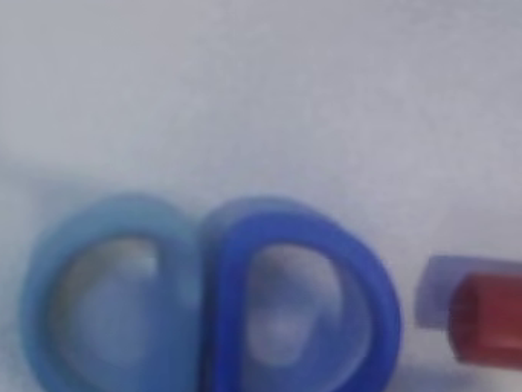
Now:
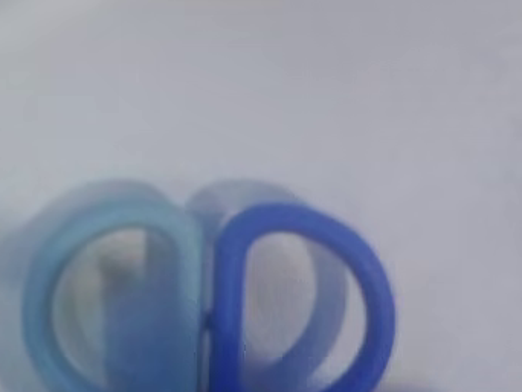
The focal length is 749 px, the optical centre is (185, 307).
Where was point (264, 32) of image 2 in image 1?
out of view
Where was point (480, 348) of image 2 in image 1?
[493, 62]
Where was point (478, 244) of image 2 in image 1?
out of view
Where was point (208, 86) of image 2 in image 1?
out of view
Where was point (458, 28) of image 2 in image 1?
out of view
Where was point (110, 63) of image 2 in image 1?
out of view
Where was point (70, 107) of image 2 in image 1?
out of view
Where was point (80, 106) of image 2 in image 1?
out of view
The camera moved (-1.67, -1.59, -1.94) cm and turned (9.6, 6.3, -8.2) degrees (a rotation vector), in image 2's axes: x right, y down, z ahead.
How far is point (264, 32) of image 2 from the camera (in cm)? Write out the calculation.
Match in image 1: out of view, so can't triangulate
Estimated depth: about 10.9 cm
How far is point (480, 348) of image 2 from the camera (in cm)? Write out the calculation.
Match in image 1: (493, 62)
Lens distortion: small
With the camera's turn undone = (493, 62) rotated by (-9.6, -6.3, 8.2) degrees = (413, 238)
Disparity in y = 238 - 348 = -110 px
Pixels from centre = 238 - 307 = -69 px
Depth = (focal length * move down - pixels from centre * move ahead) / disparity = (749 * (-1.59) - (-69) * (-1.94)) / (-110) = (-1190.91 - 133.86) / (-110) = -1324.77 / (-110) = 12.0 cm
